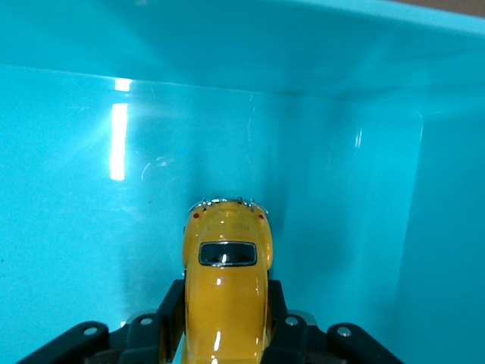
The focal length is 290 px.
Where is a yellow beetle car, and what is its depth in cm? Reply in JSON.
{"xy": [228, 242], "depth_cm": 14.3}
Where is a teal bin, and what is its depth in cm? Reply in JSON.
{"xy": [336, 111], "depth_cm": 17.6}
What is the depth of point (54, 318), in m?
0.164
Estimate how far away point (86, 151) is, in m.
0.154
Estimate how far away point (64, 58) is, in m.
0.127
